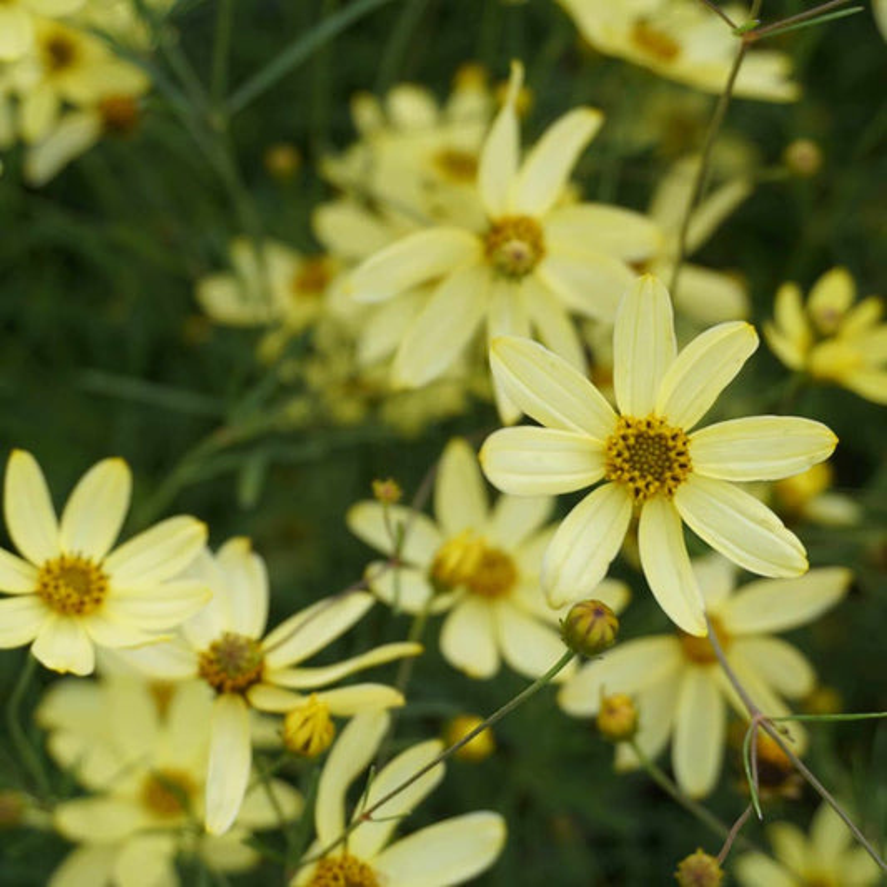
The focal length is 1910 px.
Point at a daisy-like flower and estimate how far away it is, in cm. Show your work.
Location: (651, 456)
Endpoints: (491, 356), (804, 553)
Size in the image = √((804 - 491)² + (553 - 356)²) = 370 px
Actual size ≈ 4.0 cm
Distance from the camera = focal length × actual size / size in the image = 1910 × 4.0 / 370 = 20.6 cm
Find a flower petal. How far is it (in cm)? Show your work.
Location: (759, 448)
Endpoints: (691, 453), (836, 441)
Size in the image = √((836 - 691)² + (453 - 441)²) = 145 px
Actual size ≈ 1.6 cm
Distance from the camera = focal length × actual size / size in the image = 1910 × 1.6 / 145 = 21.1 cm
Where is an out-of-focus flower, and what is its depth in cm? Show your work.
Location: (511, 257)
Endpoints: (391, 370), (601, 120)
Size in the image = √((601 - 391)² + (370 - 120)²) = 326 px
Actual size ≈ 4.2 cm
Distance from the camera = focal length × actual size / size in the image = 1910 × 4.2 / 326 = 24.6 cm
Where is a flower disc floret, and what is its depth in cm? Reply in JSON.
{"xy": [648, 456], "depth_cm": 20.7}
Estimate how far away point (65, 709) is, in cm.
26.0
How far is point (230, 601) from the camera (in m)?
0.220
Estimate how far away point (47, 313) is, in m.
0.325
